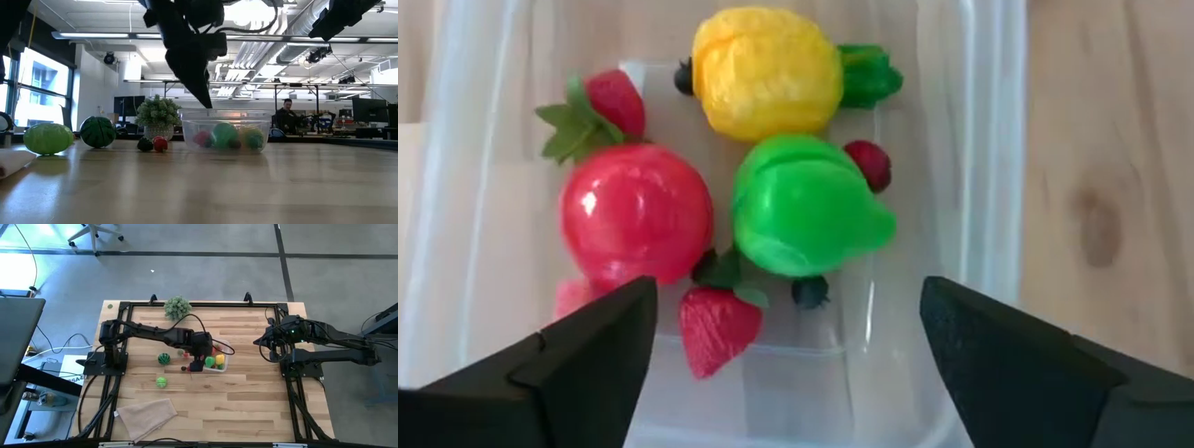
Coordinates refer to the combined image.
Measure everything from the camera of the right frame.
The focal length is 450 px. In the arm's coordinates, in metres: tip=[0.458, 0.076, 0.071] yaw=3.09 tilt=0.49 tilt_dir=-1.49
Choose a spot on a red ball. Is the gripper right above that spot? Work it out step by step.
Red ball: pixel (633, 210)
Spot straight below the gripper: (796, 293)
Gap right in the picture: about -0.055 m
Gap up in the picture: about 0.028 m
Picture right, in the arm's axes = (cos(yaw), sin(yaw)) = (cos(3.09), sin(3.09)) = (-0.999, 0.052)
Picture up, in the arm's axes = (-sin(yaw), cos(yaw)) = (-0.052, -0.999)
Move = gap right * picture right + gap up * picture up = -0.055 * (-0.999, 0.052) + 0.028 * (-0.052, -0.999) = (0.053, -0.031) m
Goal = tip + move = (0.458, 0.076) + (0.053, -0.031) = (0.511, 0.045) m
Length of the move = sqrt(0.053^2 + (-0.031)^2) = 0.061 m
Lined up (within 0.02 m)? 0.061 >= 0.02, so no
